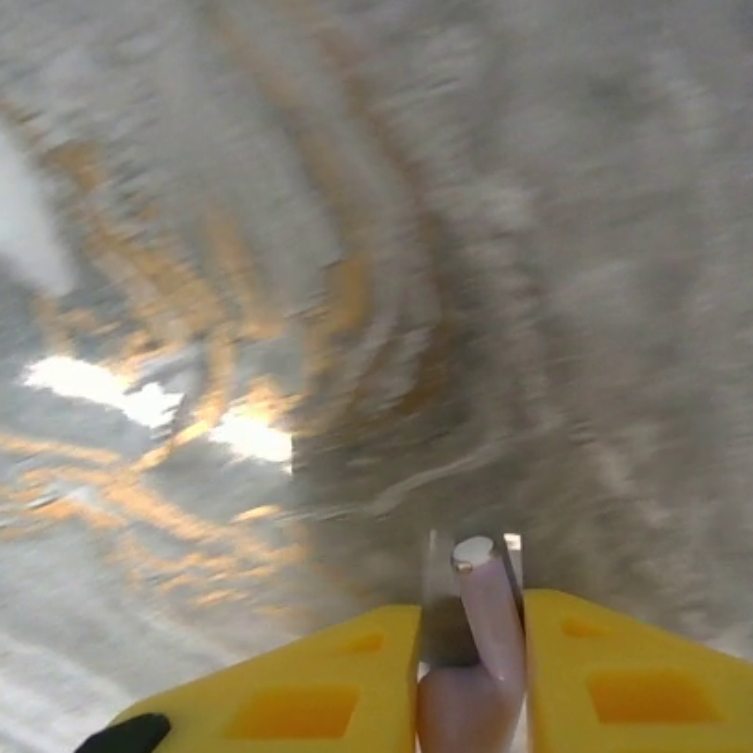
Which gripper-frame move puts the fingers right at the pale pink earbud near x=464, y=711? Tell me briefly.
0.001 m left, 0.006 m down and 0.007 m back.
